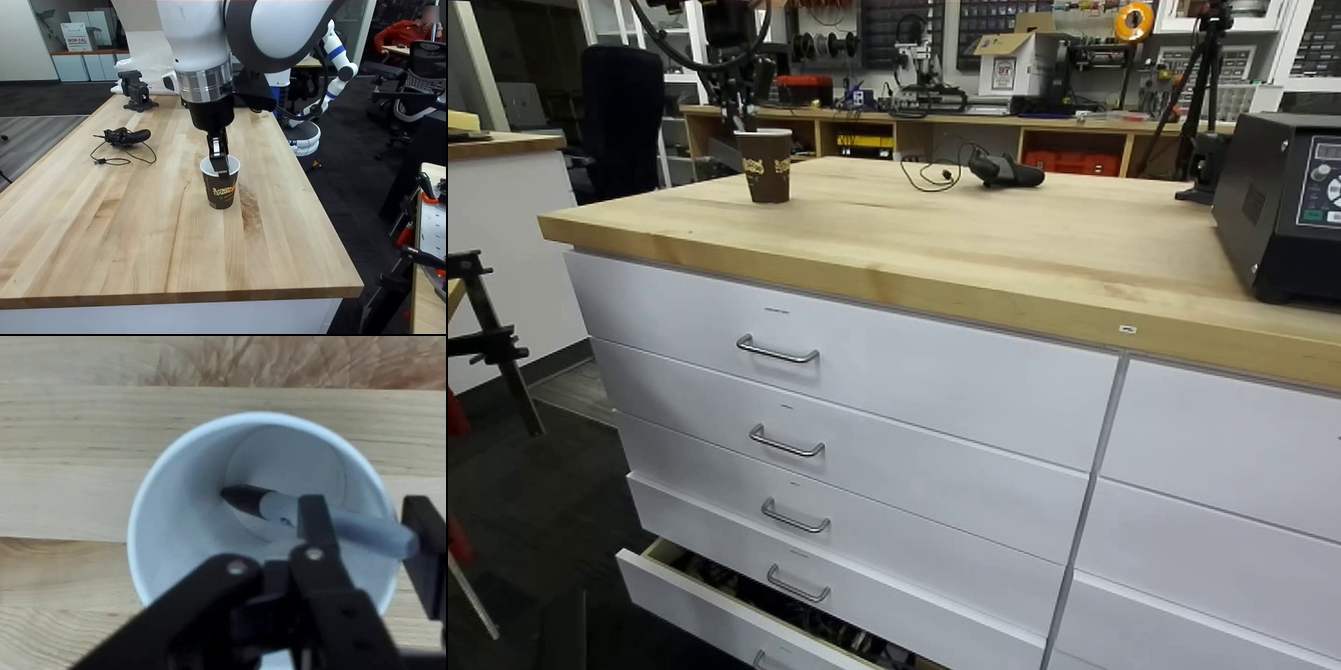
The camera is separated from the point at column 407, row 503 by 164 mm.
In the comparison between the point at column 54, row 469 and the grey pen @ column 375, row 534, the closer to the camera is the grey pen @ column 375, row 534.
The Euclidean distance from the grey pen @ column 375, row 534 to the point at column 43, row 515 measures 208 mm.
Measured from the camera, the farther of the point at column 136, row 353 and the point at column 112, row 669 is the point at column 136, row 353.
